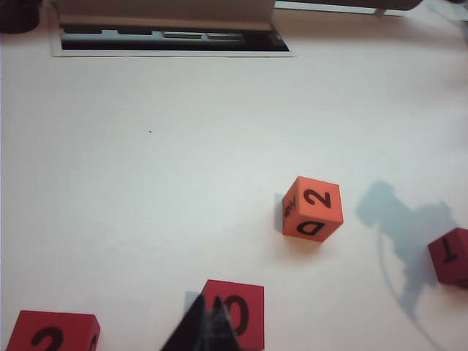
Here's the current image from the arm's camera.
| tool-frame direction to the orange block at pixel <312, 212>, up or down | down |
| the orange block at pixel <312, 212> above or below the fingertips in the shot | above |
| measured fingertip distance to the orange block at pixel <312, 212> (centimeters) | 26.9 |
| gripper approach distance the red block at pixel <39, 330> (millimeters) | 85 |
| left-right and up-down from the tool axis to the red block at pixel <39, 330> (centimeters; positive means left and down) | 13.2, 12.8 |
